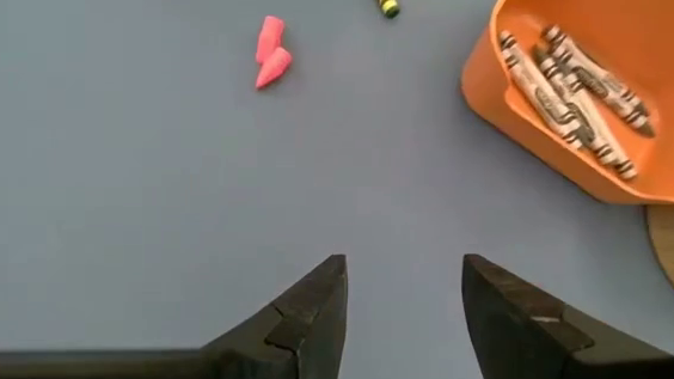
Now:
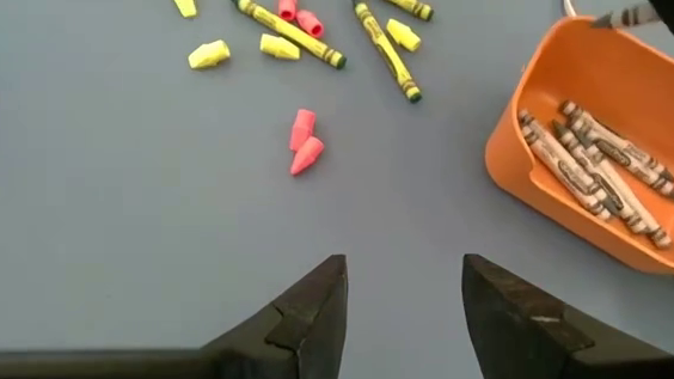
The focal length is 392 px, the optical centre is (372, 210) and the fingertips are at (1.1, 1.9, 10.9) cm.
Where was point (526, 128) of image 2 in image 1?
[506, 51]
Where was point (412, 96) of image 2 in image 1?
[388, 10]
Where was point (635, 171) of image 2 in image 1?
[611, 103]
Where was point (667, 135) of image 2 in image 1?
[648, 67]
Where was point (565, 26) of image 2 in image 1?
out of view
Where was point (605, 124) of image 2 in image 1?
[586, 52]
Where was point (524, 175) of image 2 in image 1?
[499, 97]
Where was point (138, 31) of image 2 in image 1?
out of view
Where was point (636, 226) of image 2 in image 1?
[605, 157]
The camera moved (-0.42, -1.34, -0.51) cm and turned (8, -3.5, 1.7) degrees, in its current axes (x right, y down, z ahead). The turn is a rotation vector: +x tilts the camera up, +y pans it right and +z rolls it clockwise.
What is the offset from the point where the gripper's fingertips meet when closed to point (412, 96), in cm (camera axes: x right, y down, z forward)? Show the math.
Match in image 1: (388, 10)
Lens distortion: small
Without the rotation = (388, 10) rotated by (-8, 3.5, -1.7) degrees = (406, 73)
Disparity in y = 73 - 96 = -23 px
Pixels from centre = 73 - 210 = -137 px
Depth = (focal length · move down - pixels from centre · move ahead) / disparity = (392 · (-1.34) - (-137) · (-0.51)) / (-23) = (-525.28 - 69.87) / (-23) = -595.15 / (-23) = 25.9 cm
Right of the camera = (x - centre x) · depth / focal length = (412 - 372) · 25.9 / 392 = 2.6 cm
Down from the camera = (y - centre y) · depth / focal length = (96 - 210) · 25.9 / 392 = -7.5 cm
Offset = (right, down, depth) - fingertips = (2.6, -7.5, 25.9) - (1.1, 1.9, 10.9) = (1.5, -9.4, 15.0) cm
Between the fingers? no
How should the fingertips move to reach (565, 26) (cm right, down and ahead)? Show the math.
Match in image 1: out of view, so can't triangulate
Depth by eye ≈ 22.2 cm
Right of the camera ≈ 11.1 cm
Down from the camera ≈ -10.5 cm
Offset = (right, down, depth) - fingertips = (11.1, -10.5, 22.2) - (1.1, 1.9, 10.9) = (10.0, -12.4, 11.3) cm
Between the fingers? no
